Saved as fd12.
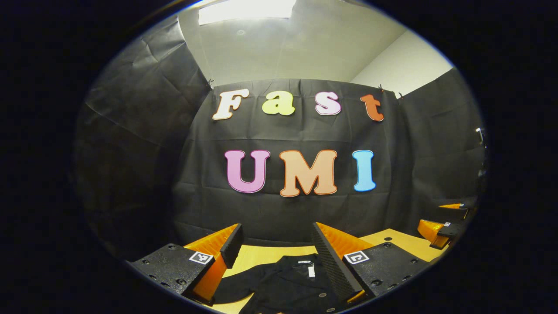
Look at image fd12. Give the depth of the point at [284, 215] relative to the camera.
72cm
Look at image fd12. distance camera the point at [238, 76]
194cm
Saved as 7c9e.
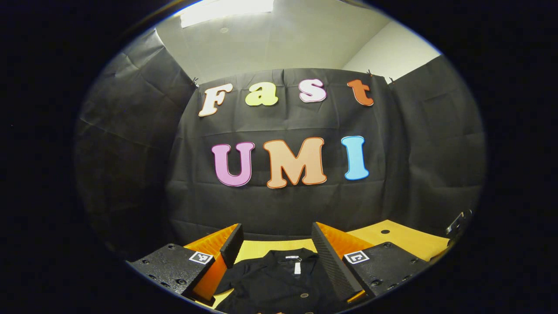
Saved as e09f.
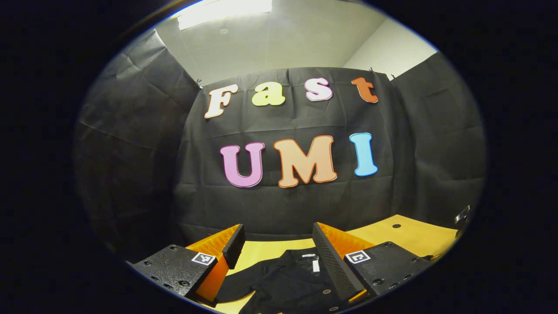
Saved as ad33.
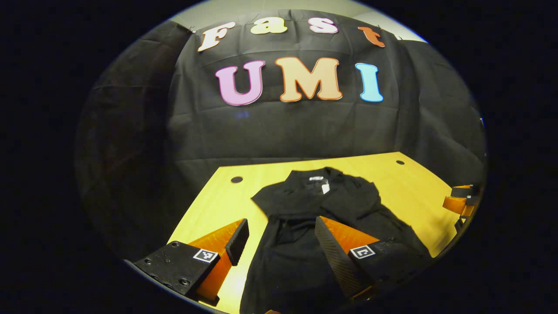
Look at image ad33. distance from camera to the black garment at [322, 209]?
32cm
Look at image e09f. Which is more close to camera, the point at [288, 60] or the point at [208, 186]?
the point at [208, 186]
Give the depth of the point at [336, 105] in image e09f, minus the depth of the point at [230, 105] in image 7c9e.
-15cm
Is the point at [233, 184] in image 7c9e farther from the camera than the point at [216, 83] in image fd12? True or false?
false
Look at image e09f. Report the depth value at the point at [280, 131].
78cm
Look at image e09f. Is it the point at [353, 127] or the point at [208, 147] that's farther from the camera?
the point at [208, 147]
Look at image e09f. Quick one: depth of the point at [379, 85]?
65cm
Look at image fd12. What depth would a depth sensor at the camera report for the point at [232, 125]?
90cm
